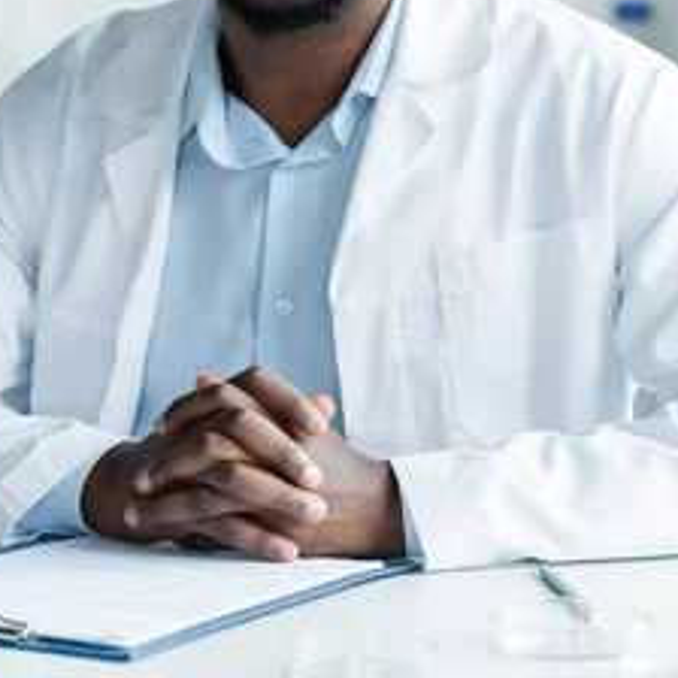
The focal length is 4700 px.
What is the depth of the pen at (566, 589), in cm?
278.4
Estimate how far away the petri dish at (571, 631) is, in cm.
267.7
